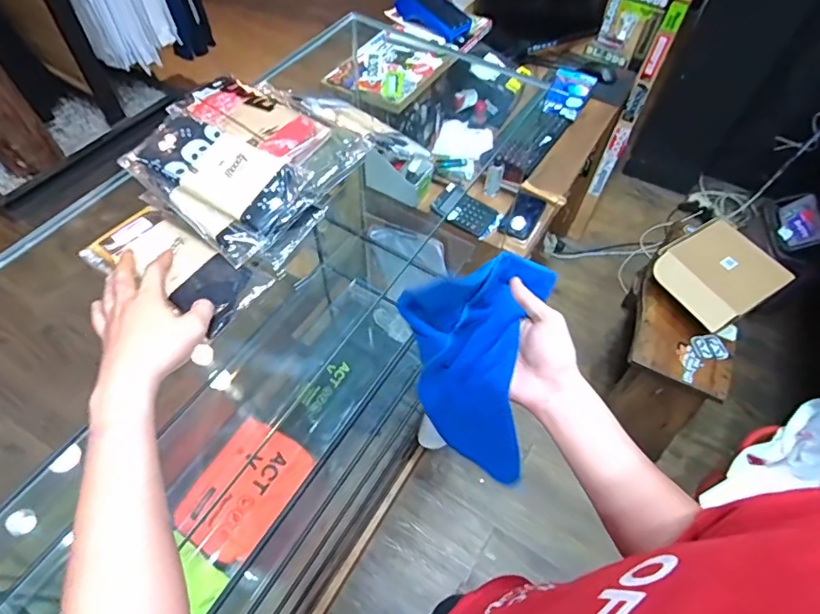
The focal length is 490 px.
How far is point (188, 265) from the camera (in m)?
0.54
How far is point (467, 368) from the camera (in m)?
0.49
